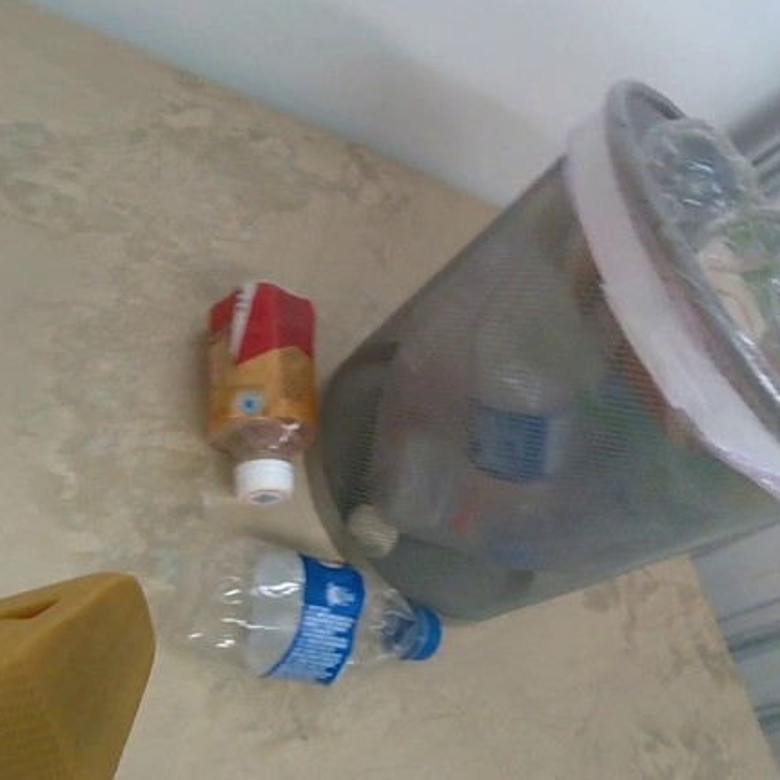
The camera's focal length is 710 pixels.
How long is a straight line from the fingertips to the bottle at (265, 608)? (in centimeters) around 29 centimeters
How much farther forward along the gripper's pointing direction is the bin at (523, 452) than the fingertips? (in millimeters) around 220 millimeters
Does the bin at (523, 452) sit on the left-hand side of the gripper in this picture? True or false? false
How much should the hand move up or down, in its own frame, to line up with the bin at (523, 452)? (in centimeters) 13 centimeters down
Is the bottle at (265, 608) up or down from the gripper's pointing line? down
